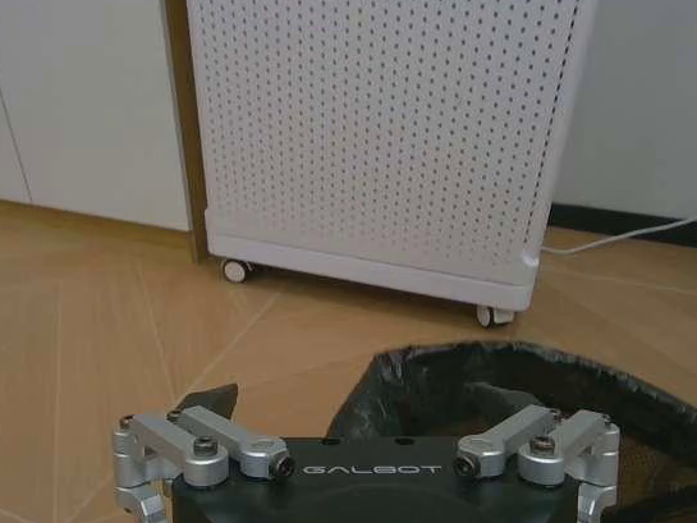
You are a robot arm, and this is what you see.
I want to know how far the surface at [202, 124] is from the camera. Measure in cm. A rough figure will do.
It's roughly 81 cm from the lens.
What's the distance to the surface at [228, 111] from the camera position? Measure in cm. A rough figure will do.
Approximately 79 cm.
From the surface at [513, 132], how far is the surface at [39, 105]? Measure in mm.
roughly 850 mm
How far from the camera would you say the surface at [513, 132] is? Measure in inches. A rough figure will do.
Depth: 26 in.
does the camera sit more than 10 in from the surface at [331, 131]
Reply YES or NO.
YES
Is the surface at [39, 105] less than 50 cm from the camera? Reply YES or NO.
NO
